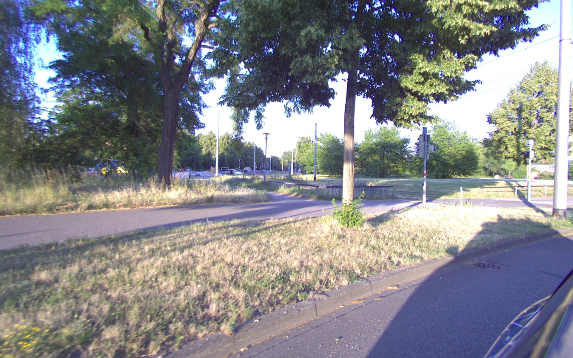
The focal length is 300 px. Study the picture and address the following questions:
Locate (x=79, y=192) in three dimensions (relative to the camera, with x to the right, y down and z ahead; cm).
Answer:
(-843, 67, 1229)

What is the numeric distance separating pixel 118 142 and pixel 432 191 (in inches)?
937

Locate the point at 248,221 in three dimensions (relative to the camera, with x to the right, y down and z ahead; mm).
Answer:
(-921, 1195, 8001)

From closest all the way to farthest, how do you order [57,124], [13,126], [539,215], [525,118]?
[539,215]
[13,126]
[57,124]
[525,118]

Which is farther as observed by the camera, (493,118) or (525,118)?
(493,118)

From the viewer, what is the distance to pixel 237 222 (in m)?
7.77

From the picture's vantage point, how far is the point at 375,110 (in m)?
8.79

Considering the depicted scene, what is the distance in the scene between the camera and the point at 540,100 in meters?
21.1

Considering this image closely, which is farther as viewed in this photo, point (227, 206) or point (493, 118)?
point (493, 118)

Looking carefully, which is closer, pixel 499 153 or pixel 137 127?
pixel 137 127

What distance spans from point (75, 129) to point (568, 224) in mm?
24123

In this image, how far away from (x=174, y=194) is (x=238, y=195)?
2.61 metres

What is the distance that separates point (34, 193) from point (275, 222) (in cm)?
841

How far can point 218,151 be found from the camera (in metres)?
42.3

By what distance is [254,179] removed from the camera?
2799 centimetres

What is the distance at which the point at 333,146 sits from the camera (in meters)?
53.8

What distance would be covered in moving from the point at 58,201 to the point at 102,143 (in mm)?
14325

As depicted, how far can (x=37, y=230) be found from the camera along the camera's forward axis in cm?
659

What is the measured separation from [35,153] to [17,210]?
35.5 ft

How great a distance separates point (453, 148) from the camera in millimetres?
46713

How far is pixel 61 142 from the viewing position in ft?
61.3

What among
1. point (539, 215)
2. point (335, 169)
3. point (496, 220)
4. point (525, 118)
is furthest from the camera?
point (335, 169)

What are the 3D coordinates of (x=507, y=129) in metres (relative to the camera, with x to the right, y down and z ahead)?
(16.80, -3.35, 22.13)
